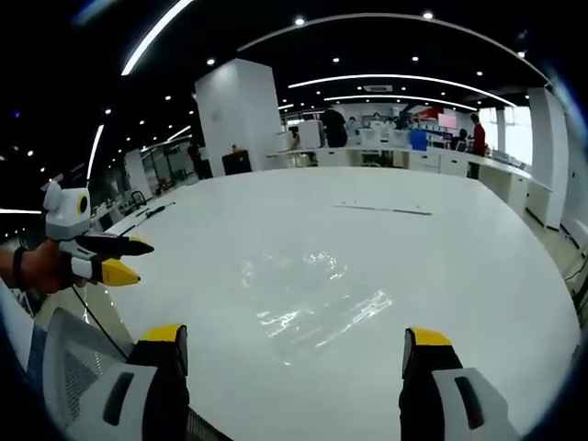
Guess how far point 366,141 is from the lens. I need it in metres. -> 2.169 meters
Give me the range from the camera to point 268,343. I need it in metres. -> 0.218 meters
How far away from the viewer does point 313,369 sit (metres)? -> 0.177 meters
